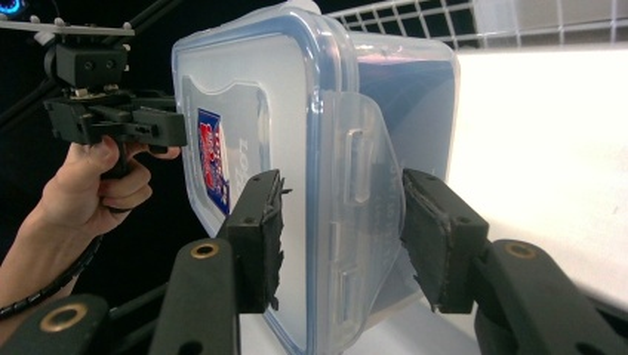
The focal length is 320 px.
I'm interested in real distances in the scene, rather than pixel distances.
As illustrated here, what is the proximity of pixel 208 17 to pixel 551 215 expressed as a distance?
1122 millimetres

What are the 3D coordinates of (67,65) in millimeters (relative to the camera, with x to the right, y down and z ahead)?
(-194, -88, 252)

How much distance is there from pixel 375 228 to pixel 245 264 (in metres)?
0.046

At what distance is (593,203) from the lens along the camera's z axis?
12.50 inches

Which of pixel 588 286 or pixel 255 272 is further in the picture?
pixel 588 286

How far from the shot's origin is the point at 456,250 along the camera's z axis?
72 mm

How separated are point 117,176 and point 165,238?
1059 millimetres

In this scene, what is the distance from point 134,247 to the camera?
1.200m

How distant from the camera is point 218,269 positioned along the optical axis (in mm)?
61

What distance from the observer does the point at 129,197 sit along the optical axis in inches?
12.43

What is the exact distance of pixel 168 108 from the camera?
27.9 cm

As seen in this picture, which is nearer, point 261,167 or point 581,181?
point 261,167

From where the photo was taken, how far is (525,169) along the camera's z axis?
38.3cm

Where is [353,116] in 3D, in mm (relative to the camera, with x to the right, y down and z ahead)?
(11, -17, 88)

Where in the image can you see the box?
(296, 126)

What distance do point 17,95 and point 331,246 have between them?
1.194 meters

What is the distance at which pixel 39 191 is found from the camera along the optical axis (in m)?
0.996

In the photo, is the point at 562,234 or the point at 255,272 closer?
the point at 255,272
